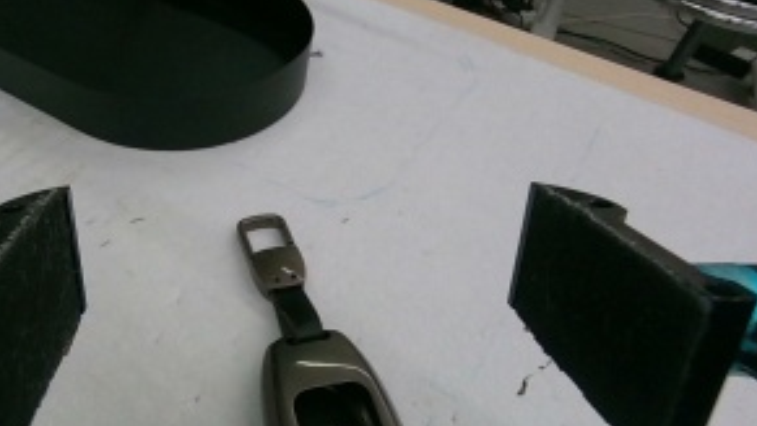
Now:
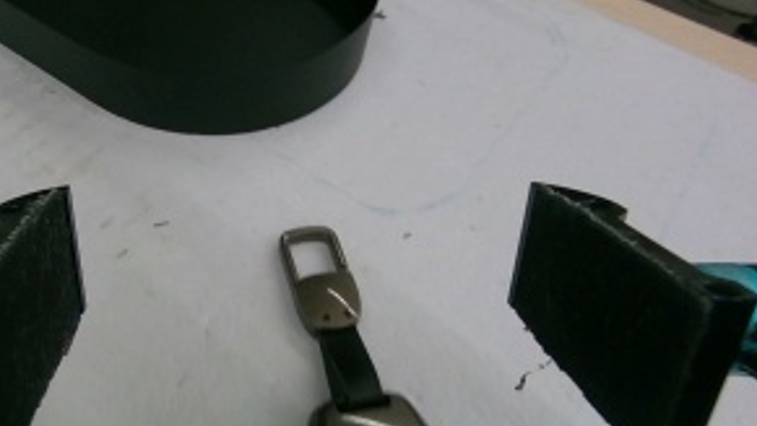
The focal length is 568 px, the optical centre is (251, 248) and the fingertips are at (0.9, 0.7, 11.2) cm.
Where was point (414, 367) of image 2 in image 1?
[354, 319]
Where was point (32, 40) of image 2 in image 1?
[22, 80]
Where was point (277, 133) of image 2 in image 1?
[233, 147]
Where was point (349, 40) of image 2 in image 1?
[290, 67]
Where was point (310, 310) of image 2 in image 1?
[264, 276]
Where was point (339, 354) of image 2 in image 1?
[288, 306]
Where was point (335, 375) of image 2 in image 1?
[285, 320]
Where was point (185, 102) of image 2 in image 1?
[154, 122]
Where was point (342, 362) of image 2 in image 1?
[290, 311]
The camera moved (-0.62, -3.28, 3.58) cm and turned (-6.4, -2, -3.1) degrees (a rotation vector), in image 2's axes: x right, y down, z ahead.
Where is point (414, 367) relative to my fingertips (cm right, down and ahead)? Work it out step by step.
Same point in image 1: (354, 319)
Lens distortion: small
Corrected for the turn = (354, 319) rotated by (6.4, 2, 3.1) degrees = (371, 261)
Disparity in y = 261 - 367 = -106 px
Pixels from centre = 261 - 248 = 13 px
Depth = (focal length × move down - pixels from centre × move ahead) / disparity = (568 × (-3.28) - 13 × 3.58) / (-106) = (-1863.04 - 46.54) / (-106) = -1909.58 / (-106) = 18.0 cm
Right of the camera = (x - centre x) × depth / focal length = (414 - 251) × 18.0 / 568 = 5.2 cm
Down from the camera = (y - centre y) × depth / focal length = (367 - 248) × 18.0 / 568 = 3.8 cm
Offset = (right, down, depth) - fingertips = (5.2, 3.8, 18.0) - (0.9, 0.7, 11.2) = (4.3, 3.1, 6.8) cm
Between the fingers? no
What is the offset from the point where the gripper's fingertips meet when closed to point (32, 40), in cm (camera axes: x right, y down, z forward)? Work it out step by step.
Same point in image 1: (22, 80)
Lens distortion: small
Corrected for the turn = (22, 80) rotated by (6.4, 2, 3.1) degrees = (47, -1)
Disparity in y = -1 - 40 = -41 px
Pixels from centre = -1 - 248 = -249 px
Depth = (focal length × move down - pixels from centre × move ahead) / disparity = (568 × (-3.28) - (-249) × 3.58) / (-41) = (-1863.04 - (-891.42)) / (-41) = -971.62 / (-41) = 23.7 cm
Right of the camera = (x - centre x) × depth / focal length = (32 - 251) × 23.7 / 568 = -9.1 cm
Down from the camera = (y - centre y) × depth / focal length = (40 - 248) × 23.7 / 568 = -8.7 cm
Offset = (right, down, depth) - fingertips = (-9.1, -8.7, 23.7) - (0.9, 0.7, 11.2) = (-10.0, -9.4, 12.5) cm
Between the fingers? no
